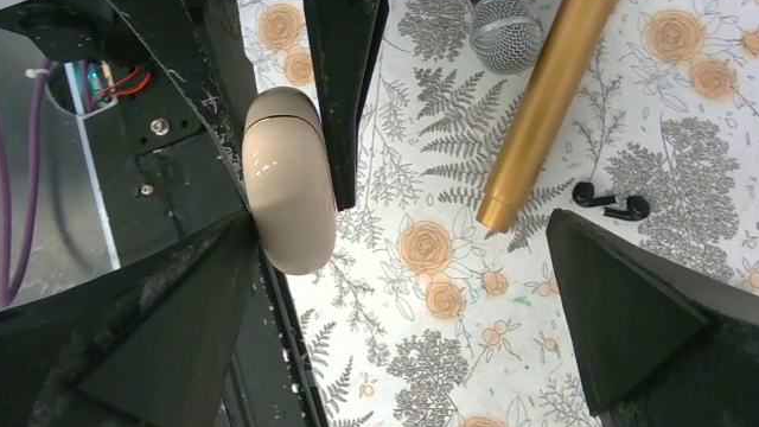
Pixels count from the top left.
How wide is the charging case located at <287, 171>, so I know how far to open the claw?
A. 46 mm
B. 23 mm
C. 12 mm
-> B.
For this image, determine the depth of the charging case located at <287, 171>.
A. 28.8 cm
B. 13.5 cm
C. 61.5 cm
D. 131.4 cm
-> B.
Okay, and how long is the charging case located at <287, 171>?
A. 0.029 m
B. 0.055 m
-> B.
